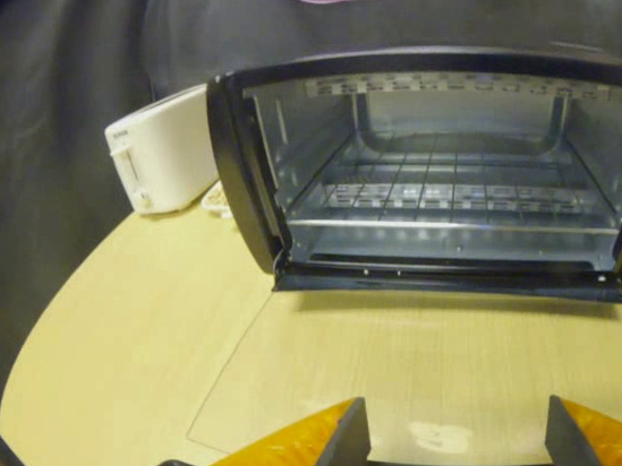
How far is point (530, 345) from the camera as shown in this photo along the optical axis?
7.83 inches

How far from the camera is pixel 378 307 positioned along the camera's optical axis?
0.266m

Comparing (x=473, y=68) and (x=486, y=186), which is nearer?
(x=473, y=68)

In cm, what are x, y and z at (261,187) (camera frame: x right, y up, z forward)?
(-3.6, 3.5, 25.4)

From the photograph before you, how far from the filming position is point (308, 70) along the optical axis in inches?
7.34

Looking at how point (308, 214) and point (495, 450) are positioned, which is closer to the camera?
point (495, 450)

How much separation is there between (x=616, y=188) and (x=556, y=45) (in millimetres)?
475

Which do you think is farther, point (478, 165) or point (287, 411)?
point (478, 165)

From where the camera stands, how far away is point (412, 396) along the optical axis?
0.199m

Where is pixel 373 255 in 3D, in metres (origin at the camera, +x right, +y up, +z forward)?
(0.044, -0.018, 0.262)

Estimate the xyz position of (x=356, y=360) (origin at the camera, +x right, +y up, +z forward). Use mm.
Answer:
(26, -96, 234)

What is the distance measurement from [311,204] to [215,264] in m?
0.131

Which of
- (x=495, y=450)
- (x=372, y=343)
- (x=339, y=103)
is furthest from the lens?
(x=339, y=103)

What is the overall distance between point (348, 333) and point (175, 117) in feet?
1.242

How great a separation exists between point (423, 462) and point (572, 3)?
0.734m

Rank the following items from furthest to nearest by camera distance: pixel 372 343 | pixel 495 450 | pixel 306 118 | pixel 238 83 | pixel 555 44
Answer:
pixel 555 44
pixel 306 118
pixel 372 343
pixel 238 83
pixel 495 450

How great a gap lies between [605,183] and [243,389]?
31.6 cm

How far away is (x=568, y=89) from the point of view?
0.145 m

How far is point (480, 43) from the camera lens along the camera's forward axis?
1.705 feet

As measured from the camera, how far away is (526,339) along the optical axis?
0.204 meters

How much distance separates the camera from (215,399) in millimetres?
239

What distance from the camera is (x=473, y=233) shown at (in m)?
0.243

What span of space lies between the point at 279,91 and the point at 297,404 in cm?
21.7
